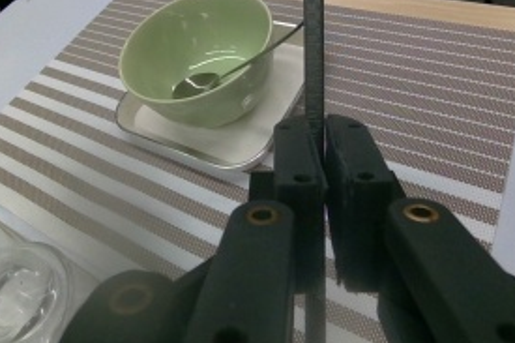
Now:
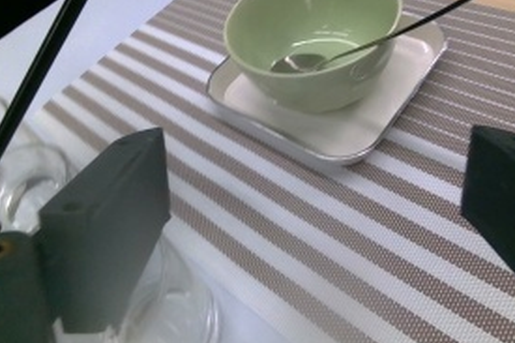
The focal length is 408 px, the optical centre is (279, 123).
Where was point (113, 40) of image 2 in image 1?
[22, 80]
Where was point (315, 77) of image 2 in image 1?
[200, 99]
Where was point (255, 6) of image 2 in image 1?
[148, 37]
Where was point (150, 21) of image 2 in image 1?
[59, 56]
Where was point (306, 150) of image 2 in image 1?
[207, 163]
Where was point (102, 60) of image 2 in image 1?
[13, 101]
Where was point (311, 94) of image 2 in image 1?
[202, 113]
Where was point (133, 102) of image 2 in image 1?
[48, 138]
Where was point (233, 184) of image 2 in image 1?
[147, 203]
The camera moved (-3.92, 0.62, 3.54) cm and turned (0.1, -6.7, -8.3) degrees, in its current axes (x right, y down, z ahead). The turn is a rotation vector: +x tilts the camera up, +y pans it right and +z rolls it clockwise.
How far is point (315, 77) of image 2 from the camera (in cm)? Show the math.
Same point in image 1: (200, 99)
Lens distortion: small
Corrected for the turn = (200, 99) rotated by (-0.1, 6.7, 8.3) degrees = (253, 93)
Parallax in x = 253 - 315 = -62 px
Pixels from centre = 253 - 279 = -26 px
Depth = (focal length × move right - pixels from centre × move ahead) / parallax = (408 × (-3.92) - (-26) × 3.54) / (-62) = (-1599.36 - (-92.04)) / (-62) = -1507.32 / (-62) = 24.3 cm
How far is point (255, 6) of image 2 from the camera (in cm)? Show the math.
Same point in image 1: (148, 37)
Lens distortion: small
Corrected for the turn = (148, 37) rotated by (-0.1, 6.7, 8.3) degrees = (212, 26)
Parallax in x = 212 - 255 = -43 px
Pixels from centre = 212 - 279 = -67 px
Depth = (focal length × move right - pixels from centre × move ahead) / parallax = (408 × (-3.92) - (-67) × 3.54) / (-43) = (-1599.36 - (-237.18)) / (-43) = -1362.18 / (-43) = 31.7 cm
